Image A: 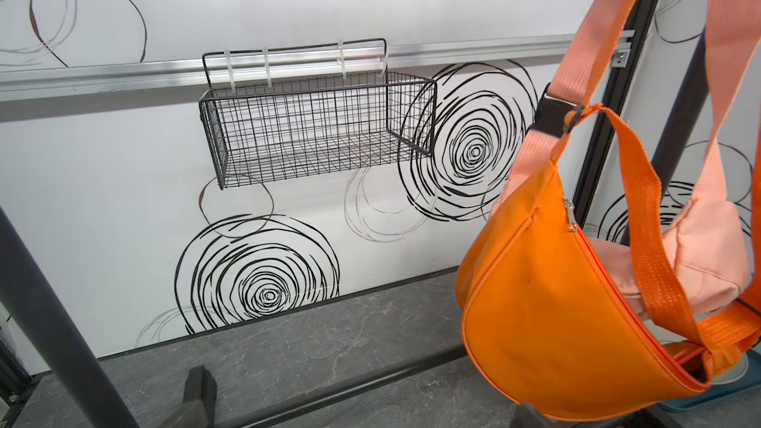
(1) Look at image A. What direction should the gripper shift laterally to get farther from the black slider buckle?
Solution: left
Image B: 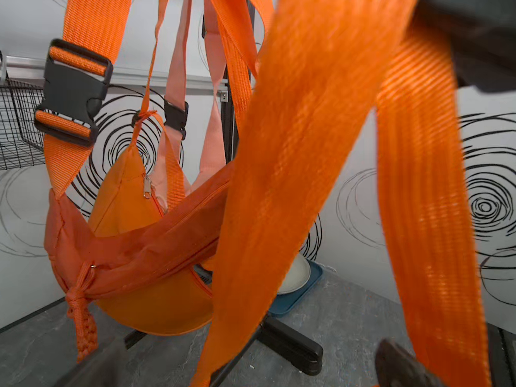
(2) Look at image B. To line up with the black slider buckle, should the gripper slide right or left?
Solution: left
